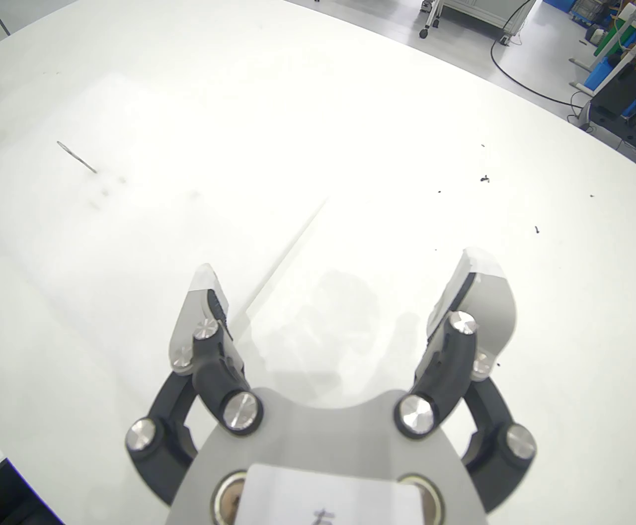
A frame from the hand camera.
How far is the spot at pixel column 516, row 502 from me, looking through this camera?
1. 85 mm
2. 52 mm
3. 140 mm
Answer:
3.
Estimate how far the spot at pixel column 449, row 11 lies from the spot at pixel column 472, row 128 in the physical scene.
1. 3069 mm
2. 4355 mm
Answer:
1.
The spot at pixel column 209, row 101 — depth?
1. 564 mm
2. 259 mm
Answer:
2.
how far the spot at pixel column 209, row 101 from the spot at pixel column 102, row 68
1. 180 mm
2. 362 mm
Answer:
1.
